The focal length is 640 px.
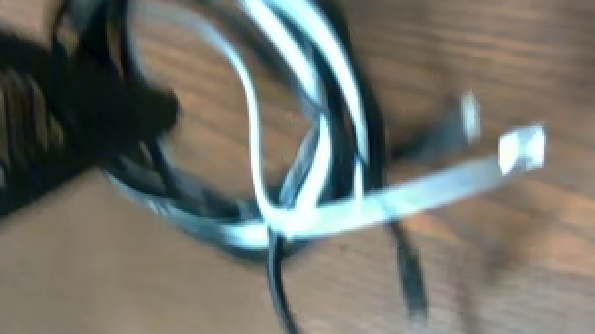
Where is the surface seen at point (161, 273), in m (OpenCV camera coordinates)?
(-0.074, 0.059, 0.351)

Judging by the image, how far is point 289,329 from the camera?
29.7 cm

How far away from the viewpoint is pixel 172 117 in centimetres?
22.6

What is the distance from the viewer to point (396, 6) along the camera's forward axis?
0.309 m

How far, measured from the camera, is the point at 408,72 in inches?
11.67

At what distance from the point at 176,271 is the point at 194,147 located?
0.069 meters

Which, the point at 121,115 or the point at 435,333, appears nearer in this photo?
the point at 121,115

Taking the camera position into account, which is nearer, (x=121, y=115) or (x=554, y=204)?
(x=121, y=115)

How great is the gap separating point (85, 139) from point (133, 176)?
27mm

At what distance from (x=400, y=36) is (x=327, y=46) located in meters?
0.125

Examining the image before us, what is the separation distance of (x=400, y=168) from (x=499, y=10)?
0.263 ft

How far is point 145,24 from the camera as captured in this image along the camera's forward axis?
16.16 inches

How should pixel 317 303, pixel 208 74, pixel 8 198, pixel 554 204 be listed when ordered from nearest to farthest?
pixel 8 198, pixel 554 204, pixel 317 303, pixel 208 74

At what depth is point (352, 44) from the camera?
318 millimetres

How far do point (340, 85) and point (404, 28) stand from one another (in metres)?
0.125

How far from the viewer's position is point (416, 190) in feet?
0.914

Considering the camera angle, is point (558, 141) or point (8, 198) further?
point (558, 141)

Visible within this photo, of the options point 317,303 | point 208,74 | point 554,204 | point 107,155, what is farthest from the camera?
point 208,74

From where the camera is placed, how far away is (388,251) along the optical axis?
0.279m

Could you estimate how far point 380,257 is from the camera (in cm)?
28.0

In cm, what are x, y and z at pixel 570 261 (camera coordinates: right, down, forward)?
(10.4, 3.6, 23.5)

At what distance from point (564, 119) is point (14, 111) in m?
0.196

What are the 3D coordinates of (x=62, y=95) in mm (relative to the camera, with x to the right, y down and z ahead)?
(-70, -21, 197)
